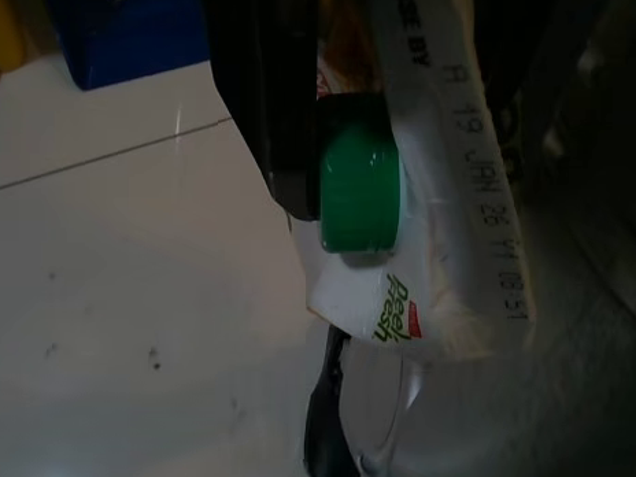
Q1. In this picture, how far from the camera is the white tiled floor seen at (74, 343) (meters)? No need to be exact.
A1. 0.60m

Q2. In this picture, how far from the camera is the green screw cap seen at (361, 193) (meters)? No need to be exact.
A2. 0.08m

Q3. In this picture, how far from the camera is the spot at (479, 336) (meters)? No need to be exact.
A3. 0.08m

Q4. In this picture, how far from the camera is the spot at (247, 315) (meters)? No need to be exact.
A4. 0.60m

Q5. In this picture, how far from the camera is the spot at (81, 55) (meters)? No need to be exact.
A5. 0.64m

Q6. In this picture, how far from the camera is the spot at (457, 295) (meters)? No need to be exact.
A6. 0.08m

